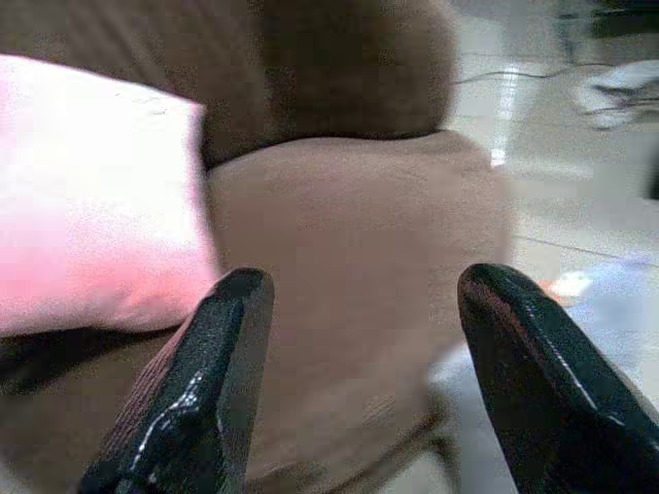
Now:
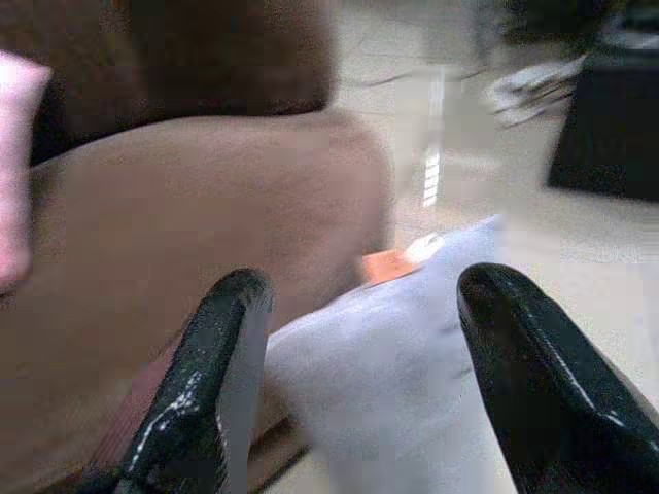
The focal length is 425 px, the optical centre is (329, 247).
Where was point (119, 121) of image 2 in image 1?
[248, 143]
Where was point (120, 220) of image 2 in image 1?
[284, 248]
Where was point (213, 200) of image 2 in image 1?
[362, 230]
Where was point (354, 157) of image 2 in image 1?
[480, 187]
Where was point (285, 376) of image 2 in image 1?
[451, 398]
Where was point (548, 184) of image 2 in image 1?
[650, 195]
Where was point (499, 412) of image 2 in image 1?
on the gripper
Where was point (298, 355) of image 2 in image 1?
[463, 381]
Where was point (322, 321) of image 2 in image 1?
hidden
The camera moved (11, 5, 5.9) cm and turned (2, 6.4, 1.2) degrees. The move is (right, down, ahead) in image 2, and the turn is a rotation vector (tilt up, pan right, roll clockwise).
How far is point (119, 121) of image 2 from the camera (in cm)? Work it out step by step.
Match in image 1: (248, 143)
Lens distortion: small
Without the rotation = (248, 143) rotated by (-2, -6.4, -1.2) degrees = (196, 158)
Disparity in x = 196 - 119 = 77 px
Pixels from centre = 196 - 329 = -133 px
Depth = (focal length * move right - pixels from centre * move ahead) / disparity = (425 * 11 - (-133) * 5.9) / 77 = (4675 - (-784.7)) / 77 = 5459.7 / 77 = 70.9 cm
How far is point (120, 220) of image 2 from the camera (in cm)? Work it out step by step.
Match in image 1: (284, 248)
Lens distortion: small
Without the rotation = (284, 248) rotated by (-2, -6.4, -1.2) degrees = (235, 264)
Disparity in x = 235 - 120 = 115 px
Pixels from centre = 235 - 329 = -94 px
Depth = (focal length * move right - pixels from centre * move ahead) / disparity = (425 * 11 - (-94) * 5.9) / 115 = (4675 - (-554.6)) / 115 = 5229.6 / 115 = 45.5 cm
